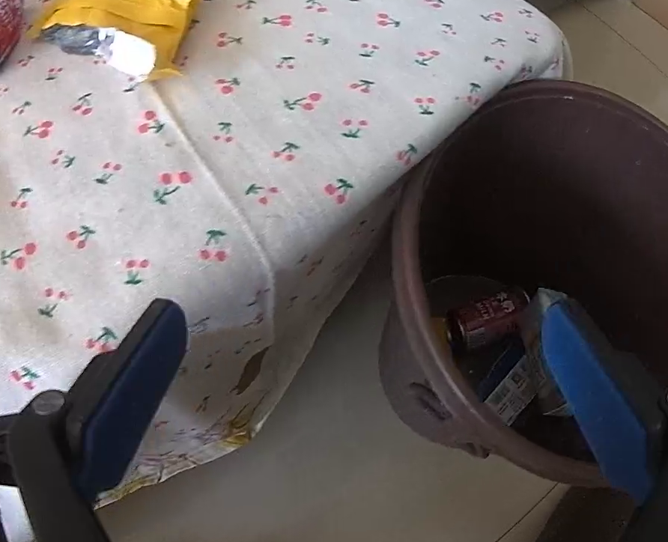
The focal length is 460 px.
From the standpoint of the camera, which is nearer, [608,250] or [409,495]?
[608,250]

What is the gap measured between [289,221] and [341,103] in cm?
7.1

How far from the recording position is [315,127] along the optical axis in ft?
0.671

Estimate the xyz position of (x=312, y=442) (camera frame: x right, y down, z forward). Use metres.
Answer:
(-0.023, 0.177, 0.449)

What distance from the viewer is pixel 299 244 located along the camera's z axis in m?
0.190

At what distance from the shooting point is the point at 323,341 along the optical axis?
490 millimetres

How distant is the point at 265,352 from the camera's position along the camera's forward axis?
0.290 metres

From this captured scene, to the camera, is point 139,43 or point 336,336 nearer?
point 139,43

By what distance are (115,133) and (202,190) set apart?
60 millimetres

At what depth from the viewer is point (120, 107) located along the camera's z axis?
0.675 ft

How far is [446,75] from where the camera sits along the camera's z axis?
0.732ft

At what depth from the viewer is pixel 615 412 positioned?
0.073 meters

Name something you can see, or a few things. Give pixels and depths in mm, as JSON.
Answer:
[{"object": "cherry-print tablecloth", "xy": [232, 156], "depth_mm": 195}, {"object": "bin", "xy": [571, 112], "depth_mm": 283}, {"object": "torn yellow packet", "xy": [135, 7], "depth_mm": 223}]

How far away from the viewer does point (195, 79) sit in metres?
0.216

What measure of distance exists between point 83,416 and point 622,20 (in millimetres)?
1120

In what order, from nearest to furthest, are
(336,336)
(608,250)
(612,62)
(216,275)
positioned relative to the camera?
(216,275) < (608,250) < (336,336) < (612,62)

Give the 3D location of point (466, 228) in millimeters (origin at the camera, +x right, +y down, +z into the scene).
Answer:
(120, -37, 407)

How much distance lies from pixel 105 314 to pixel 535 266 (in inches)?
16.26
